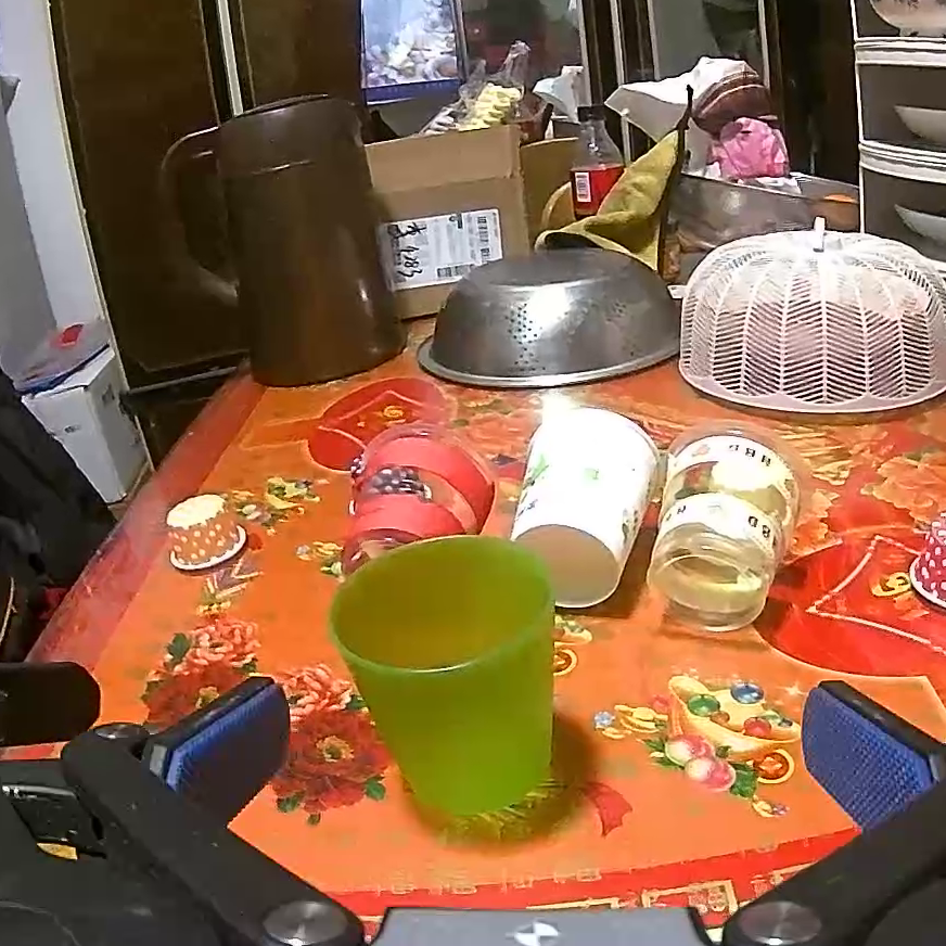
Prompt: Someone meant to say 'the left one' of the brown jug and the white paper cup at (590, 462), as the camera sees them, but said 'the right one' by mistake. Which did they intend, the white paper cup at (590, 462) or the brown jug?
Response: the brown jug

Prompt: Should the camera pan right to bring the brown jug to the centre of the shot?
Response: no

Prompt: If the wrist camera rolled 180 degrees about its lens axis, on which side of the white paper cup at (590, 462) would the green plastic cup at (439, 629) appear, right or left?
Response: right

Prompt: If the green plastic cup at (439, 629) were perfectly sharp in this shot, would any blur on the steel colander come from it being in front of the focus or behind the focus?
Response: behind the focus

